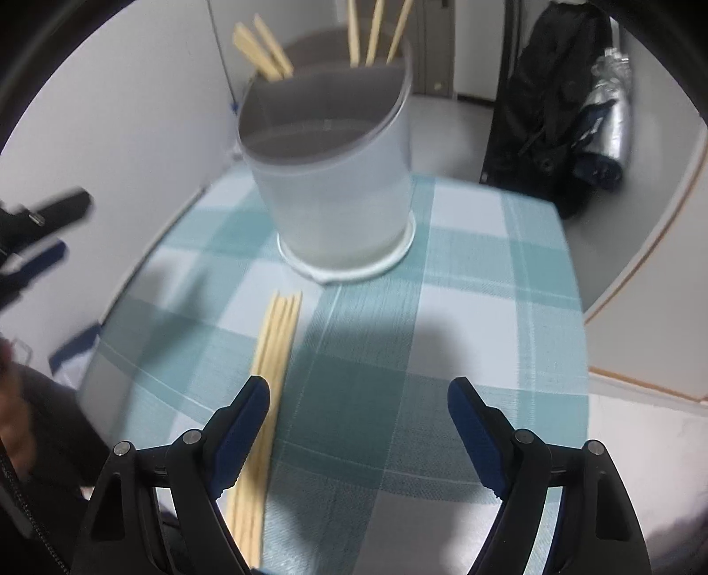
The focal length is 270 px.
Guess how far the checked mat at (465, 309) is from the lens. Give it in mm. Approx. 180 millimeters
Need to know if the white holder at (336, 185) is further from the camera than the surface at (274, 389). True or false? False
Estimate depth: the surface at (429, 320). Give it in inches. Approx. 7.0 inches
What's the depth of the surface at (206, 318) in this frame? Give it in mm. Approx. 194 millimeters
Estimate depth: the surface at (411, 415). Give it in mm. Approx. 145 millimeters
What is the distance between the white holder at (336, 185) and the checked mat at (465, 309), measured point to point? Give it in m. Approx. 0.118 meters
